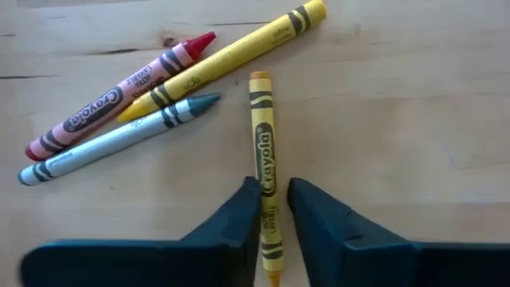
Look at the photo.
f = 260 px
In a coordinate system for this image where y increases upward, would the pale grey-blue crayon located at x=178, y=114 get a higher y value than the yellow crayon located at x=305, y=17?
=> No.
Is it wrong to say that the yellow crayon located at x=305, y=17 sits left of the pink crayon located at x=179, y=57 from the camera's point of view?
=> Yes.
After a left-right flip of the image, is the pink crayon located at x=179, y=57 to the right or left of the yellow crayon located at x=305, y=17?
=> Right.
